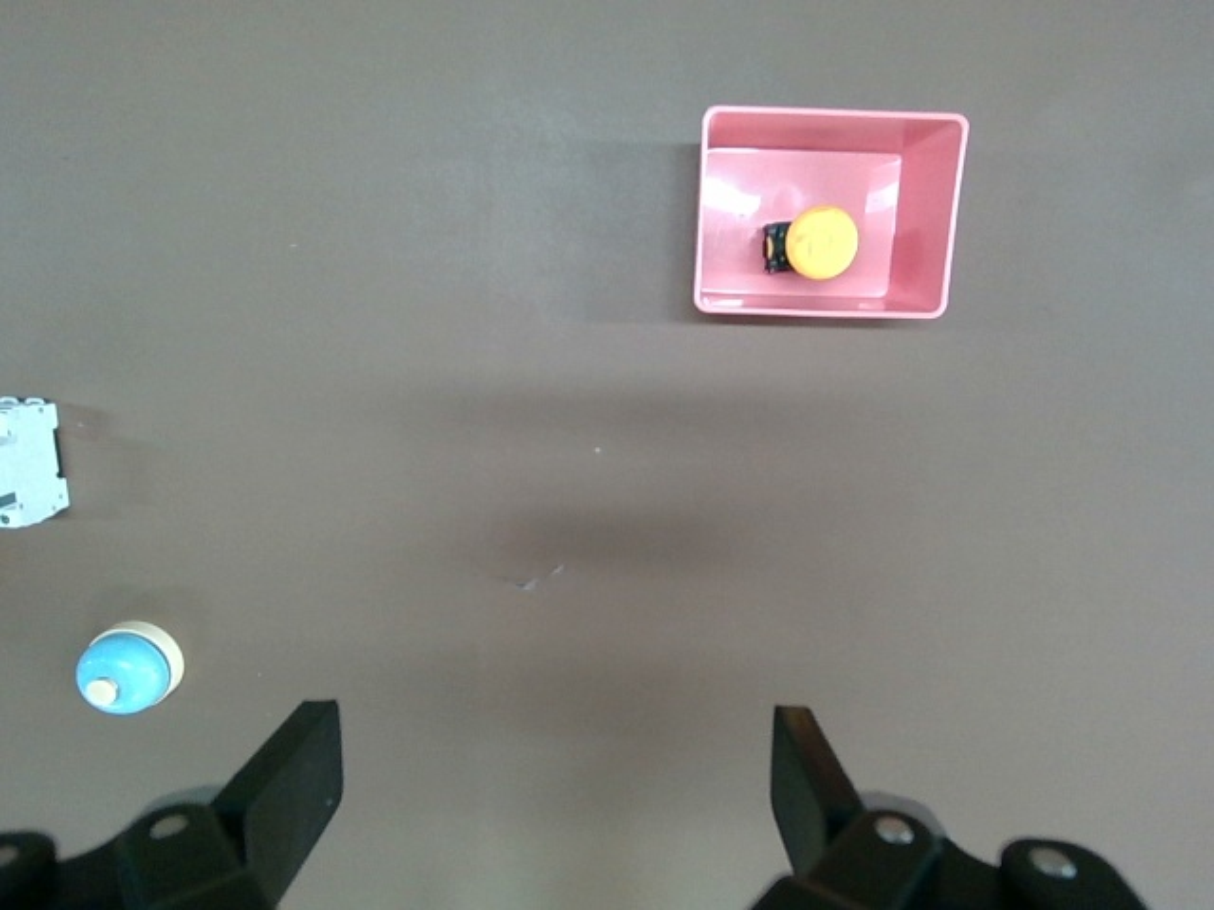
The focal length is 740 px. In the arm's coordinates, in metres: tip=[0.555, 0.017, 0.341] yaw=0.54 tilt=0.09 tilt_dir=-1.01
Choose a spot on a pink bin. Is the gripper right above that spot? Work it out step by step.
Pink bin: pixel (772, 162)
Going straight down, the gripper lands at: (589, 441)
Offset right in the image ≈ 0.120 m
Offset up in the image ≈ 0.179 m
Image right, in the arm's axes = (cos(yaw), sin(yaw)) = (cos(0.54), sin(0.54)) = (0.858, 0.514)
Image up, in the arm's axes = (-sin(yaw), cos(yaw)) = (-0.514, 0.858)
Move = offset right · image right + offset up · image up = 0.120 · (0.858, 0.514) + 0.179 · (-0.514, 0.858) = (0.011, 0.215) m
Target = tip + move = (0.555, 0.017) + (0.011, 0.215) = (0.566, 0.232) m
Distance to move = √(0.011² + 0.215²) = 0.215 m
Lined up (within 0.02 m)? 0.215 ≥ 0.02, so no
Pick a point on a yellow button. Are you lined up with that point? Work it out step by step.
Yellow button: pixel (824, 237)
Going straight down, the gripper lands at: (589, 441)
Offset right in the image ≈ 0.133 m
Offset up in the image ≈ 0.127 m
Image right, in the arm's axes = (cos(yaw), sin(yaw)) = (cos(0.54), sin(0.54)) = (0.858, 0.514)
Image up, in the arm's axes = (-sin(yaw), cos(yaw)) = (-0.514, 0.858)
Move = offset right · image right + offset up · image up = 0.133 · (0.858, 0.514) + 0.127 · (-0.514, 0.858) = (0.049, 0.177) m
Target = tip + move = (0.555, 0.017) + (0.049, 0.177) = (0.604, 0.194) m
Distance to move = √(0.049² + 0.177²) = 0.184 m
Lined up (within 0.02 m)? 0.184 ≥ 0.02, so no
